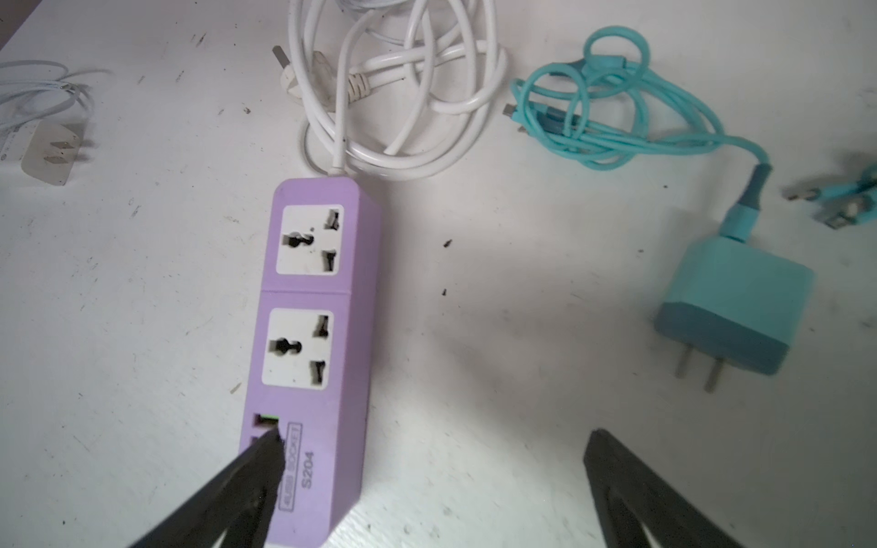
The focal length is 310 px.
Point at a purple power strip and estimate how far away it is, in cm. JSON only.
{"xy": [309, 383], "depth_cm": 14.2}
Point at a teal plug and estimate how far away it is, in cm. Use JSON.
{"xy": [732, 309], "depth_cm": 13.0}
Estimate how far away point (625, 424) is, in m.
0.150
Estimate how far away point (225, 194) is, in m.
0.222
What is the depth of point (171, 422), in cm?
18.5
